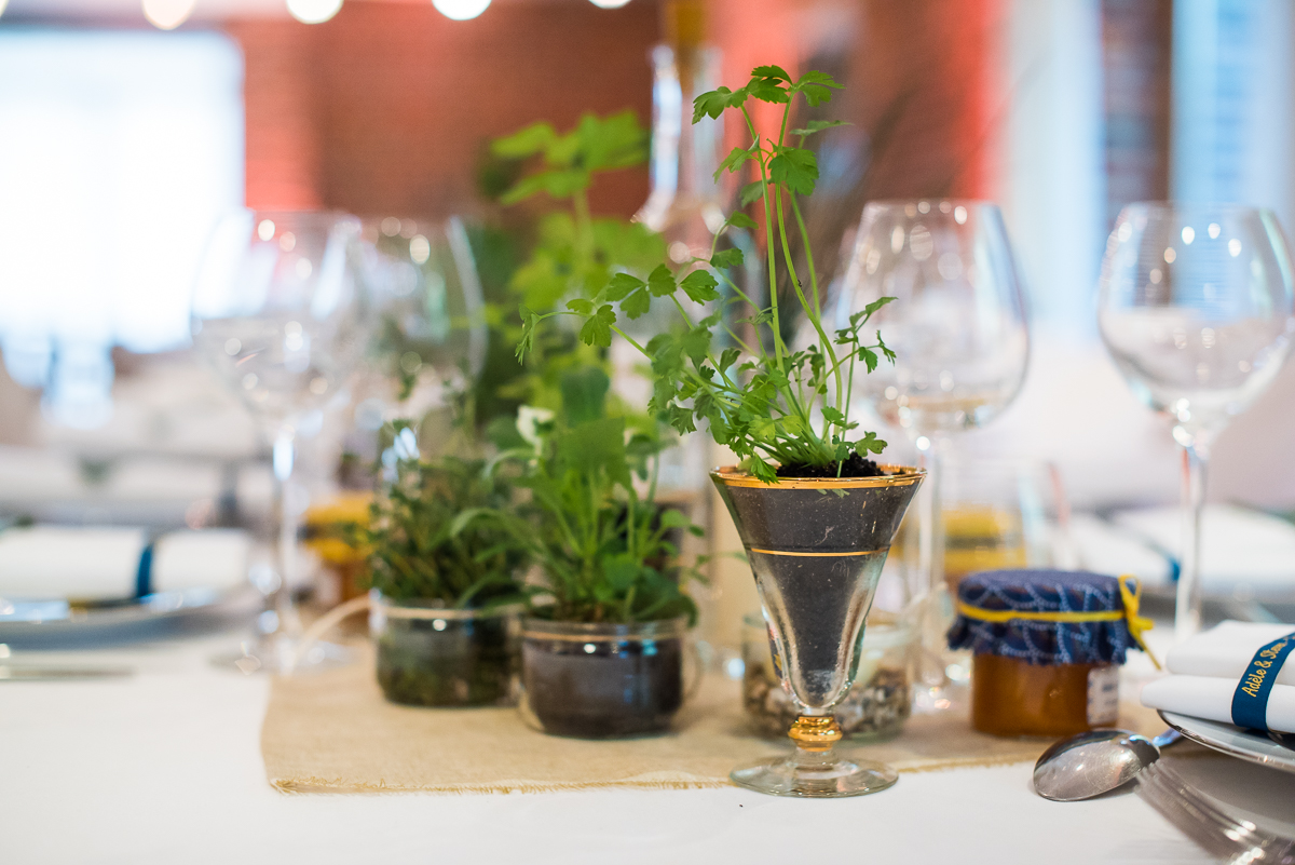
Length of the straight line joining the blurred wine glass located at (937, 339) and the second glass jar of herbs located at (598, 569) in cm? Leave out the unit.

18.4

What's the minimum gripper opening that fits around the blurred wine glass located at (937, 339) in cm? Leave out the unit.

8.3

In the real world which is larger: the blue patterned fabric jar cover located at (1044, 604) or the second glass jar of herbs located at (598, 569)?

second glass jar of herbs

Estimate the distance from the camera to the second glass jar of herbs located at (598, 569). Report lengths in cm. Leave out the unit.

73.6

